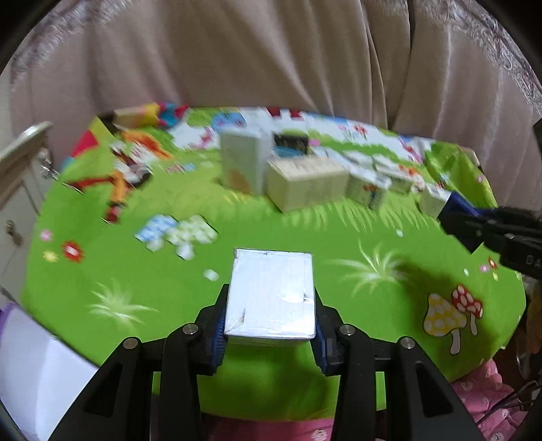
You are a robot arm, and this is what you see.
Question: How much depth separates the white box at (271, 295) from the point at (159, 204)?
Answer: 17.5 cm

Question: Using depth, how far is the point at (179, 171) from the point at (403, 298)?
Answer: 39.3 cm

Question: need distance the table at (304, 237) to the point at (292, 208)
Answer: 4.7 cm

